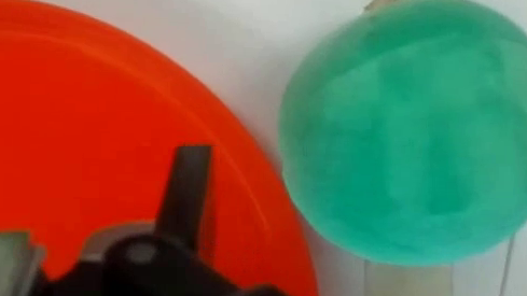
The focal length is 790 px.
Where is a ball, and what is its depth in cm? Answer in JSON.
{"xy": [420, 111], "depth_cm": 16.8}
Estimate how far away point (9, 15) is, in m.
0.215
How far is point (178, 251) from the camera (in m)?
0.116
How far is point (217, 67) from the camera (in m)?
0.228
